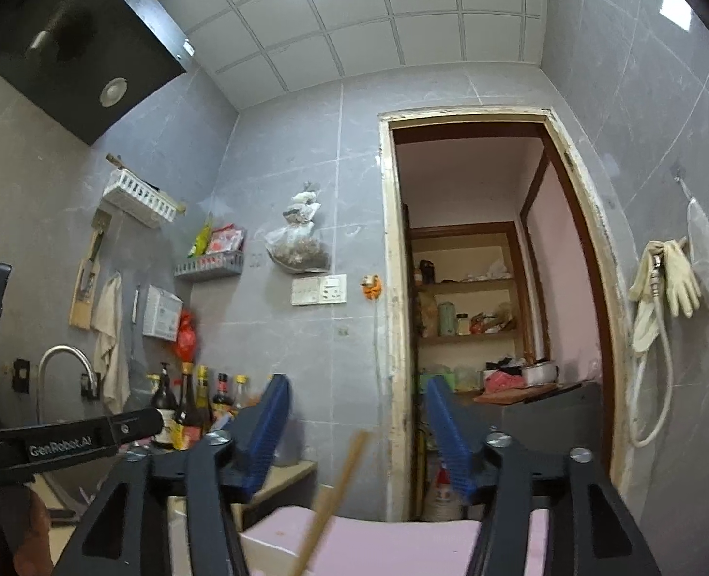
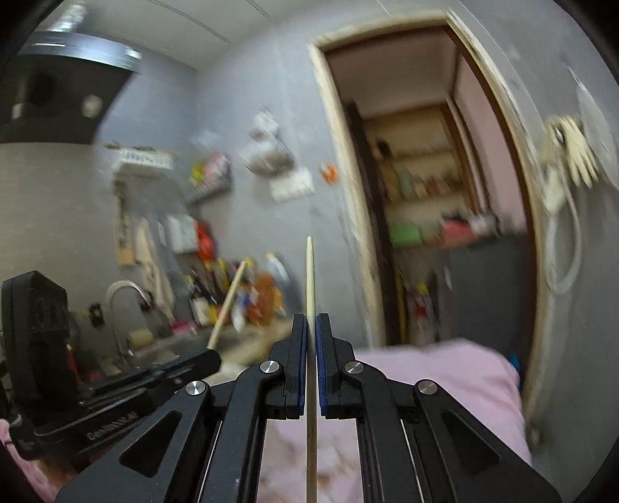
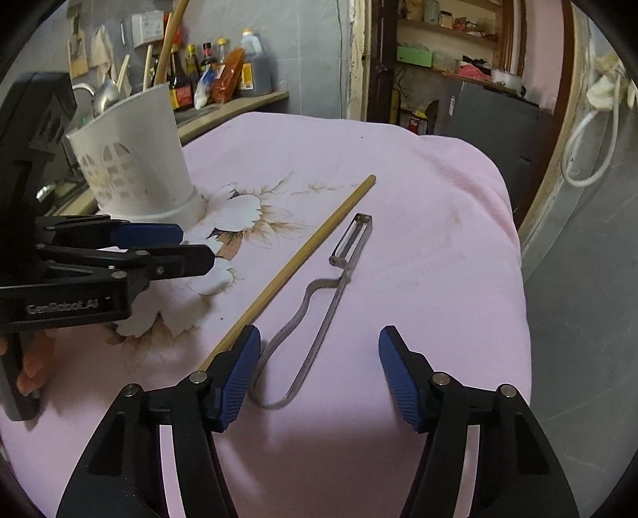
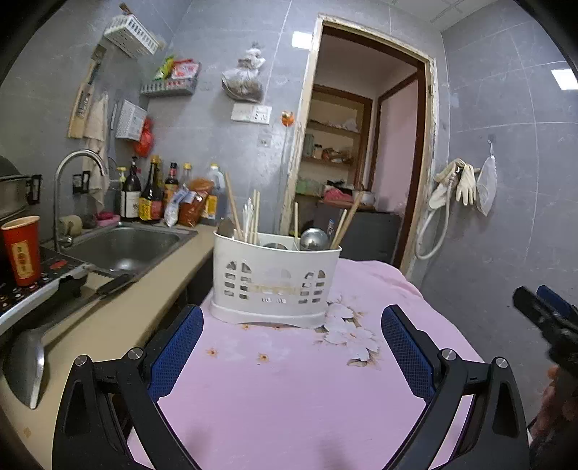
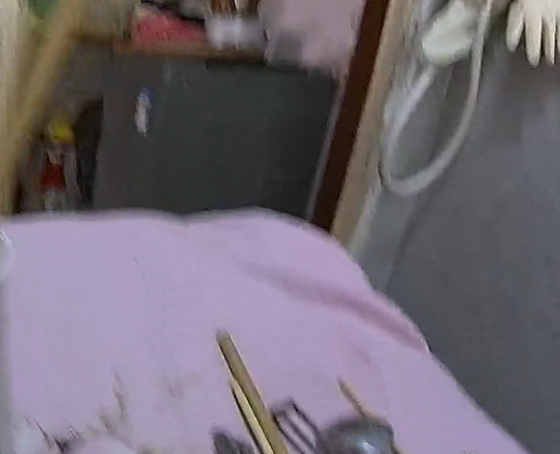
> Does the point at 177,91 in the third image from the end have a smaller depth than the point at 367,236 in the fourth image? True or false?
true
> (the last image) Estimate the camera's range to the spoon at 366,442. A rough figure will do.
249 mm
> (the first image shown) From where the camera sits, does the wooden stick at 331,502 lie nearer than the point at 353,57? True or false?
true
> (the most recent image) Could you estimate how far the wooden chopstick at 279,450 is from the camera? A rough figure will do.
235 mm
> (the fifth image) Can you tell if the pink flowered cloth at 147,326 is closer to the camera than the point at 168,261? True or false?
true
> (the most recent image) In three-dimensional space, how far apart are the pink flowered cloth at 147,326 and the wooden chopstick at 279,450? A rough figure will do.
122 mm
